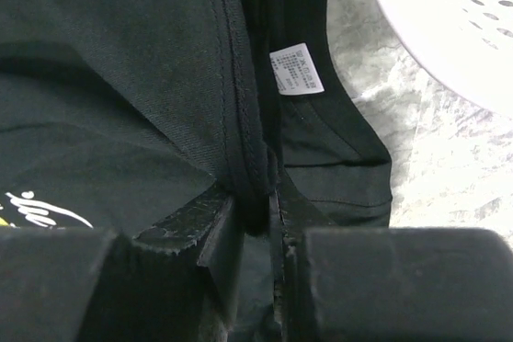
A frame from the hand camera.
How far does the hand need to go straight ahead to be even with the black cloth seen at (129,21)? [cm] Format: JSON
Answer:
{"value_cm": 5.8}
If you want to line up with the black cloth seen at (129,21), is it a left or a right move? Format: JSON
Answer:
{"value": "left"}
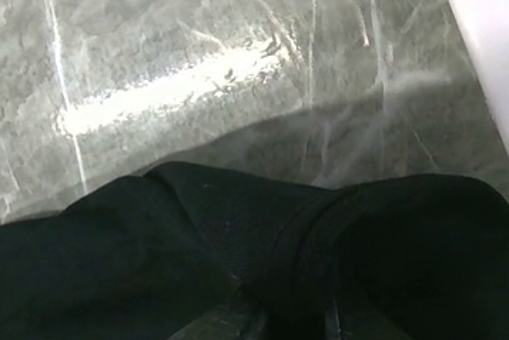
How far does the hand need to go straight ahead to be even with the black cloth seen at (96,280)? [cm] Format: JSON
Answer:
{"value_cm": 2.9}
If you want to line up with the black cloth seen at (96,280), is it a left or a right move? Format: JSON
Answer:
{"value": "left"}
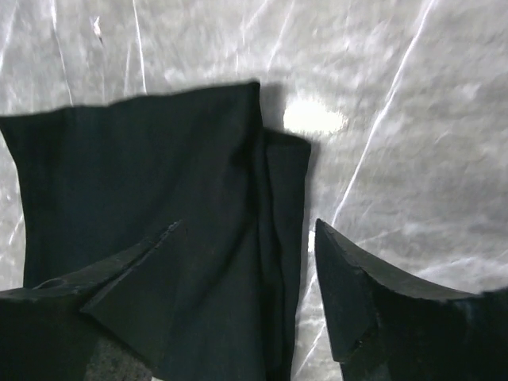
How far does the hand need to go straight ahead to be even with the black cloth seen at (122,170)? [cm] Format: JSON
Answer:
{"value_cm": 9.4}
If you want to line up with the black cloth seen at (122,170), is it a left or a right move? Format: JSON
Answer:
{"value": "left"}
